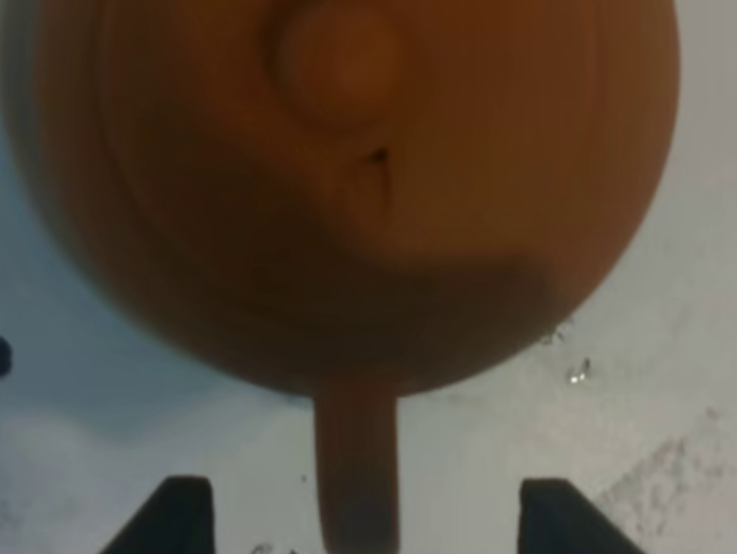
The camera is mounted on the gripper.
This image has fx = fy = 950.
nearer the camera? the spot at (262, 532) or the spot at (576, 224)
Closer: the spot at (576, 224)

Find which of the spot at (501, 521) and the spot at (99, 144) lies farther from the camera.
The spot at (501, 521) is more distant.

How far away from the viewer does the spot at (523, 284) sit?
I'd estimate 11.6 cm.

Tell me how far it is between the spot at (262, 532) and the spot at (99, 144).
About 10.0 cm apart.

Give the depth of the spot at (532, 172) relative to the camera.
Approximately 11.0 cm.

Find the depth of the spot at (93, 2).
The camera is 10.8 cm from the spot at (93, 2).

